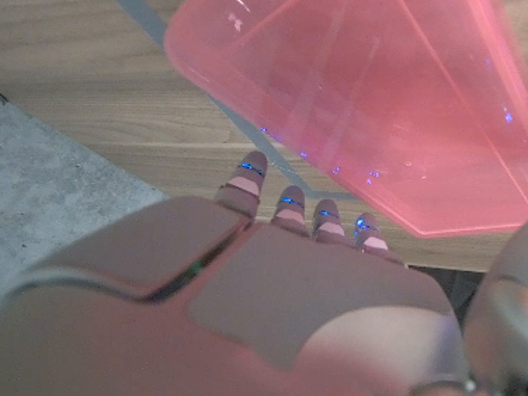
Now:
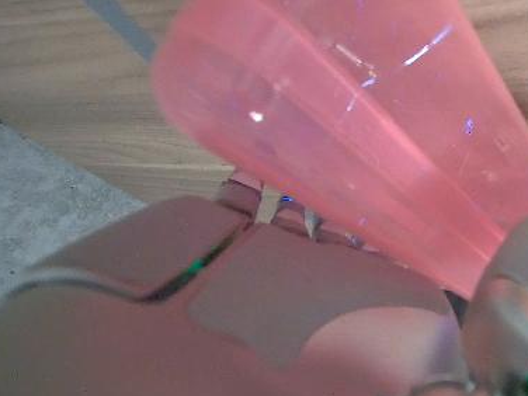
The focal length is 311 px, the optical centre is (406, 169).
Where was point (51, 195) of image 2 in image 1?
[57, 174]
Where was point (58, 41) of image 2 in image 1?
[70, 20]
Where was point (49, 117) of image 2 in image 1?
[57, 95]
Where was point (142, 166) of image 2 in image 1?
[146, 145]
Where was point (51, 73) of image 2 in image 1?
[61, 52]
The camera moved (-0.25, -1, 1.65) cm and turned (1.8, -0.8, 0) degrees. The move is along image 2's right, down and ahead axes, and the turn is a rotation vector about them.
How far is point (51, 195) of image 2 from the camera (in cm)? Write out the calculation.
In image 1: (57, 174)
Lens distortion: small
With the camera's turn undone = (57, 174) rotated by (-1.8, 0.8, 0) degrees = (66, 184)
Parallax in x = 66 - 51 = 15 px
Pixels from centre = 66 - 406 = -340 px
Depth = (focal length * move right - pixels from centre * move ahead) / parallax = (311 * (-0.25) - (-340) * 1.65) / 15 = (-77.75 - (-561)) / 15 = 483.25 / 15 = 32.2 cm
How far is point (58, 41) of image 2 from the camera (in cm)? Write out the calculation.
In image 1: (70, 20)
Lens distortion: small, but non-square pixels can throw off triangulation
Depth ≈ 17.7 cm
